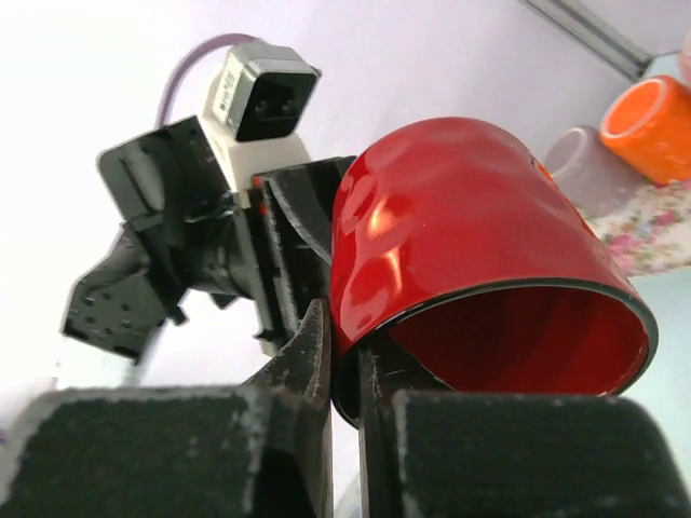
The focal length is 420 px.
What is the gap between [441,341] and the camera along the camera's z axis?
158 mm

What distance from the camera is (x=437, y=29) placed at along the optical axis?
0.60 meters

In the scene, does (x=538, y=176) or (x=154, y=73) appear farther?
(x=154, y=73)

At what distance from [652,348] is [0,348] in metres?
0.90

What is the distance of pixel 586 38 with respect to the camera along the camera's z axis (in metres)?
0.61

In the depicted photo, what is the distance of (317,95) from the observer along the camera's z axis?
620 millimetres

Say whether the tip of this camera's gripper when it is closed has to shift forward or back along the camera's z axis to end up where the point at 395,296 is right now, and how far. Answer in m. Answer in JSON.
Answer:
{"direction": "back", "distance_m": 0.049}

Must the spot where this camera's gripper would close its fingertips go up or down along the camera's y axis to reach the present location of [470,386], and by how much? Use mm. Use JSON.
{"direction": "down", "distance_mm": 28}

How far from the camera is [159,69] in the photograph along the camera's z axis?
0.58 meters

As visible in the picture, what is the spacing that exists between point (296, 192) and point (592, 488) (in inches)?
7.40

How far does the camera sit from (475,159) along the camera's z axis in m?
0.12

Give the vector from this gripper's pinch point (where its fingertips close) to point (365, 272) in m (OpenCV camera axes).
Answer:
(0.005, -0.014, -0.037)

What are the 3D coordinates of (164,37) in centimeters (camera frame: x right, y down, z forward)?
(-25.5, -30.8, 57.3)

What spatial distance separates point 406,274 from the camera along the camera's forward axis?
102 millimetres

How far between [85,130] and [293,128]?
51.3 centimetres

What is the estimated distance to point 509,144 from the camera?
0.13 m

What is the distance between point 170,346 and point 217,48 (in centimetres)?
47.5

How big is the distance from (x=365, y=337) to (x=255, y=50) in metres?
0.17

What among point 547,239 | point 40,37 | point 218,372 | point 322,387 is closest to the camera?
point 322,387

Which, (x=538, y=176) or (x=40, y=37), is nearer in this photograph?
(x=538, y=176)

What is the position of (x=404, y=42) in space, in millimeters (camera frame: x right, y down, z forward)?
(78, -317, 607)

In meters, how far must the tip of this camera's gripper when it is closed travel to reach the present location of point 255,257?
0.09

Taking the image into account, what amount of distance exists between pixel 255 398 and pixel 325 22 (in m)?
0.66

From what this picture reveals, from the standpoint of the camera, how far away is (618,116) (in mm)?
460

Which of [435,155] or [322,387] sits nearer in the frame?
[322,387]

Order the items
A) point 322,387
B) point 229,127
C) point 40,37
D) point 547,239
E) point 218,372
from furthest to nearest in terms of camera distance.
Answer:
point 218,372, point 40,37, point 229,127, point 547,239, point 322,387

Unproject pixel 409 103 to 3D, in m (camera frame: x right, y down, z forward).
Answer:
(0.089, -0.239, 0.633)
